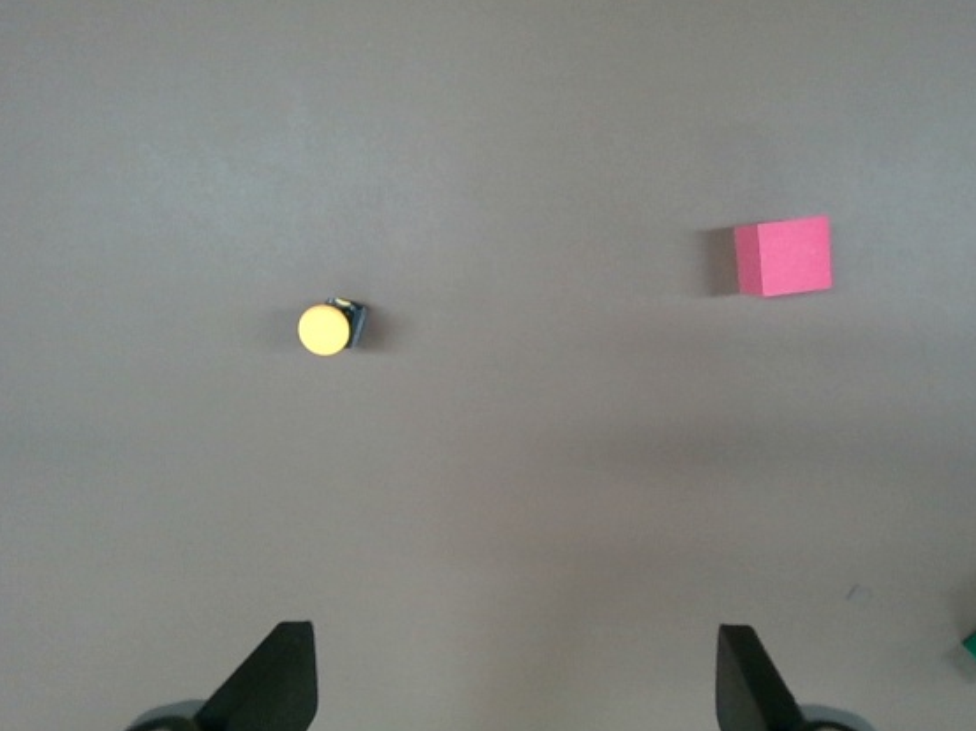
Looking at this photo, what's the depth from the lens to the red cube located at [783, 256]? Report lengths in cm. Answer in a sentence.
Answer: Relative to the camera, the red cube located at [783, 256] sits at a depth of 55.6 cm.
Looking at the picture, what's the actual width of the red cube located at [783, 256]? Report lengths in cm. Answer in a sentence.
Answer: In reality, the red cube located at [783, 256] is 7.6 cm wide.
